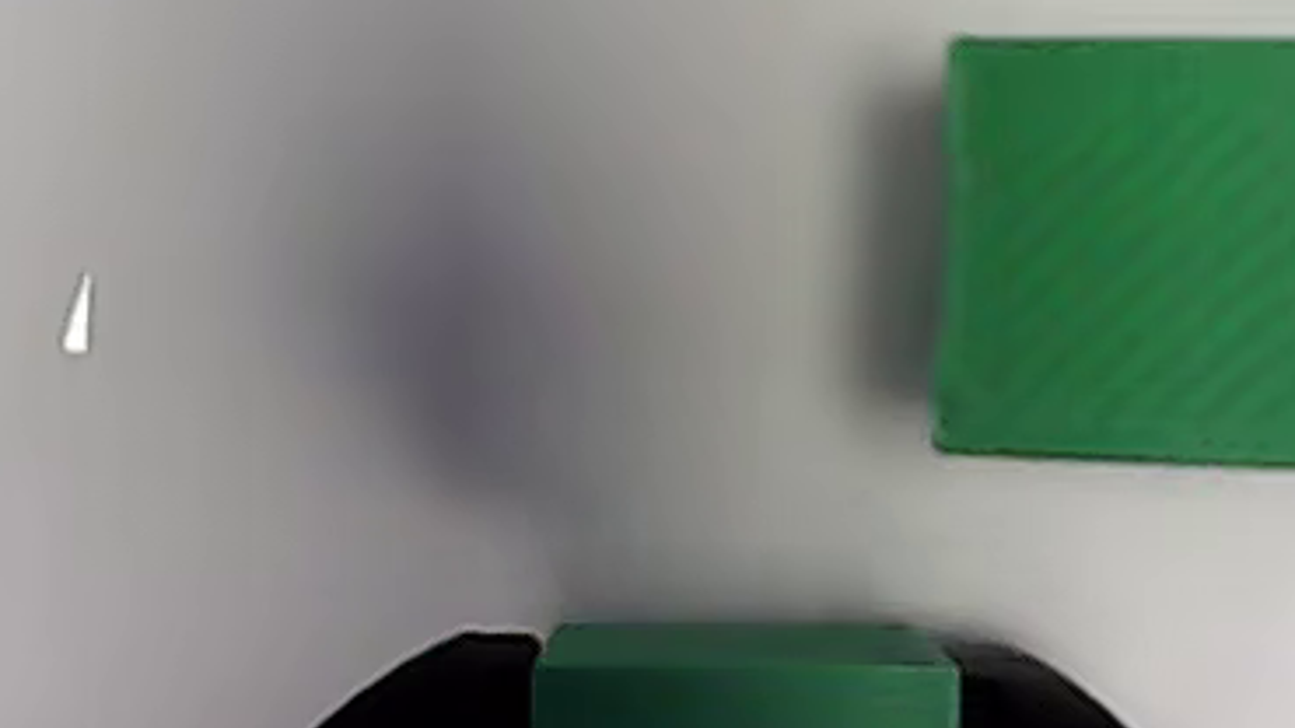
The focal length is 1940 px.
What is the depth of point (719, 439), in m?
0.111
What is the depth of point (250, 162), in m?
0.120
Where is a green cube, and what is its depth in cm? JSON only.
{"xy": [1170, 215], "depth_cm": 9.2}
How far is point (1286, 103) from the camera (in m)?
0.090
